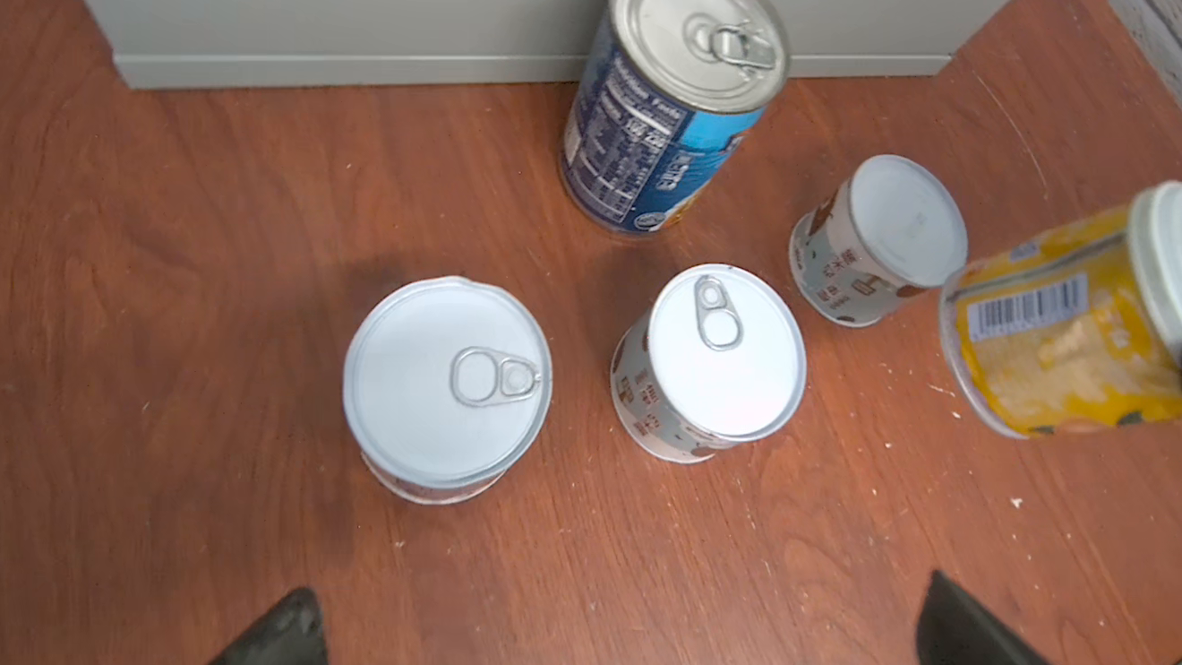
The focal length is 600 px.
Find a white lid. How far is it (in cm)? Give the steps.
Position in the image: (445, 377)
Endpoints: (343, 382), (550, 382)
Span in the image = 550 - 343 = 207 px
True span ≈ 7.4 cm
Distance = focal length * true span / span in the image = 600 * 7.4 / 207 = 21.4 cm
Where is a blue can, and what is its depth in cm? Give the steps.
Position in the image: (683, 75)
Endpoints: (586, 67), (752, 124)
Span in the image = sqrt((752 - 586)^2 + (124 - 67)^2) = 176 px
True span ≈ 7.9 cm
Distance = focal length * true span / span in the image = 600 * 7.9 / 176 = 26.9 cm
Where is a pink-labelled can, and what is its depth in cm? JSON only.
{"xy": [881, 243], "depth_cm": 31.8}
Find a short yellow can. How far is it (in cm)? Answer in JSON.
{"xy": [1072, 318], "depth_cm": 18.8}
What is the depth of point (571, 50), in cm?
35.3
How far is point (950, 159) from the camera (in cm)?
45.8
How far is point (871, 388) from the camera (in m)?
0.36
